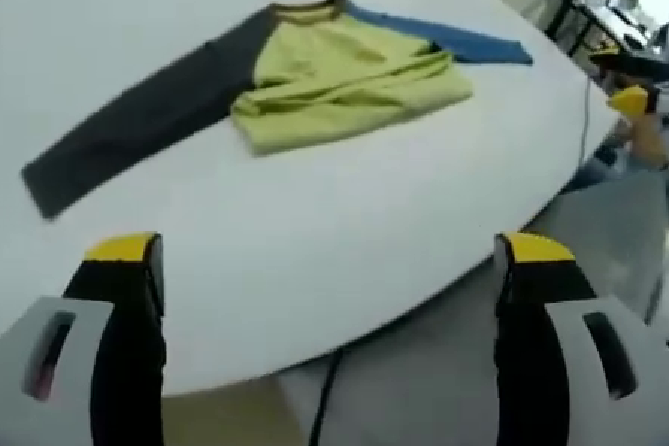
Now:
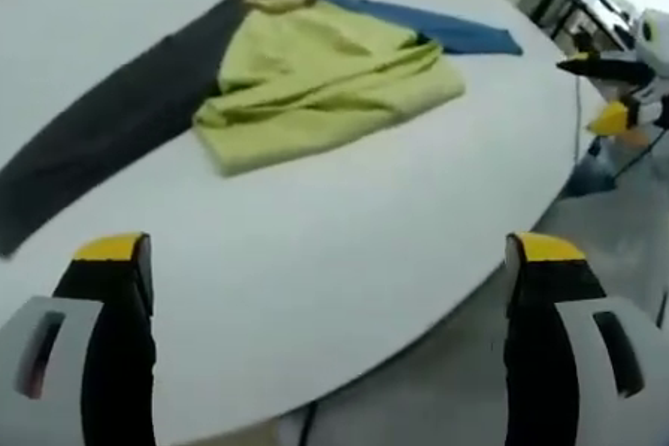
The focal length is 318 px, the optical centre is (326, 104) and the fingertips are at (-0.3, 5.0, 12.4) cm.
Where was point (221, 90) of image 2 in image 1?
[256, 85]
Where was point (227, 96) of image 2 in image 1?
[261, 90]
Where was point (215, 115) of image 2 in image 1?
[250, 105]
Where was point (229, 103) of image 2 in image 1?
[262, 96]
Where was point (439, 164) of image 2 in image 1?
[447, 155]
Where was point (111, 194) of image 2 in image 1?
[154, 168]
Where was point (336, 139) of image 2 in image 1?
[356, 128]
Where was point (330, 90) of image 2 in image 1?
[351, 88]
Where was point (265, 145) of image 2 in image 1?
[293, 131]
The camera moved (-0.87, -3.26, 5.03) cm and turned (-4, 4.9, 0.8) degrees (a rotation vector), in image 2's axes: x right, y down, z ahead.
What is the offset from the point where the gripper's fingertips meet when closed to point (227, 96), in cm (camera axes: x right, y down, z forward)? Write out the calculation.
In image 1: (261, 90)
Lens distortion: small
Corrected for the turn = (261, 90) rotated by (4, -4.9, -0.8) degrees = (231, 68)
Shift in y = 68 - 96 = -28 px
Pixels from centre = 68 - 104 = -36 px
Depth = (focal length * move down - pixels from centre * move ahead) / shift = (318 * (-3.26) - (-36) * 5.03) / (-28) = (-1036.68 - (-181.08)) / (-28) = -855.6 / (-28) = 30.6 cm
Right of the camera ≈ -9.9 cm
Down from the camera ≈ -0.8 cm
From the fingertips = (right, down, depth) - fingertips = (-9.9, -0.8, 30.6) - (-0.3, 5.0, 12.4) = (-9.6, -5.8, 18.2) cm
Would closing now pinch that exact spot? no
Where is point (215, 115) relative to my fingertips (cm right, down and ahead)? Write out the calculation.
In image 1: (250, 105)
Lens distortion: small
Corrected for the turn = (250, 105) rotated by (4, -4.9, -0.8) degrees = (220, 84)
Shift in y = 84 - 115 = -31 px
Pixels from centre = 84 - 104 = -20 px
Depth = (focal length * move down - pixels from centre * move ahead) / shift = (318 * (-3.26) - (-20) * 5.03) / (-31) = (-1036.68 - (-100.6)) / (-31) = -936.08 / (-31) = 30.2 cm
Right of the camera ≈ -11.0 cm
Down from the camera ≈ 1.1 cm
From the fingertips = (right, down, depth) - fingertips = (-11.0, 1.1, 30.2) - (-0.3, 5.0, 12.4) = (-10.7, -3.9, 17.8) cm
Would closing now pinch that exact spot? no
